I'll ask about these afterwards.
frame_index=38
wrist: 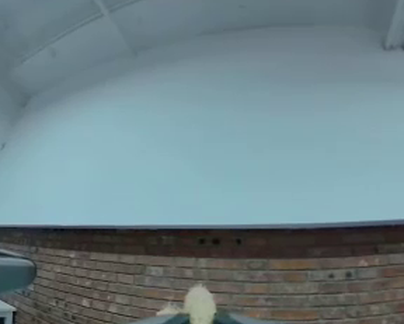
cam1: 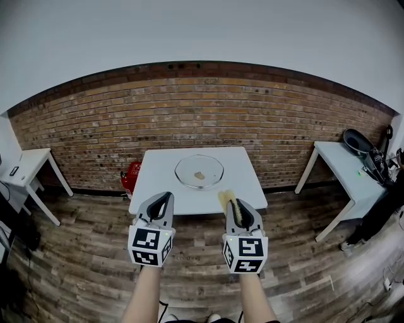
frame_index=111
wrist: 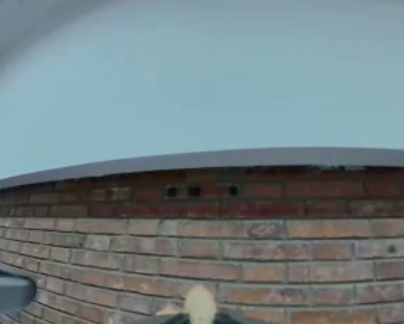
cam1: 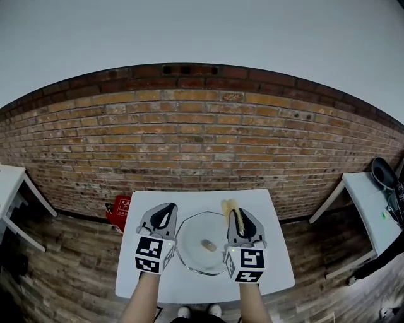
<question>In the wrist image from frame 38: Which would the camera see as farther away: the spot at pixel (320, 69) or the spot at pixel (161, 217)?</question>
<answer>spot at pixel (320, 69)</answer>
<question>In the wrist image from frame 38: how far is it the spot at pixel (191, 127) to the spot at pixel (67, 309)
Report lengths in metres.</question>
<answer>1.384</answer>
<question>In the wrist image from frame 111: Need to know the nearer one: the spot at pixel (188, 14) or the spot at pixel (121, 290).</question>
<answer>spot at pixel (121, 290)</answer>
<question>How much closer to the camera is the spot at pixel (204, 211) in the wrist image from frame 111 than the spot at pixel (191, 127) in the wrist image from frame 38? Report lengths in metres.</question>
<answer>0.662</answer>
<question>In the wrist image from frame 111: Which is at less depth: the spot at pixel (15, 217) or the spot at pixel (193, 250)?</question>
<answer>spot at pixel (193, 250)</answer>
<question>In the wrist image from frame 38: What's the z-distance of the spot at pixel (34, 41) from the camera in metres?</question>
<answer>1.777</answer>
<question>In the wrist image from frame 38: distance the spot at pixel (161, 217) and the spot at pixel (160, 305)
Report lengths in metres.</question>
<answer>0.457</answer>
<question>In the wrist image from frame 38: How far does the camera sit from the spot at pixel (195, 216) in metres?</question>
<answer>0.970</answer>
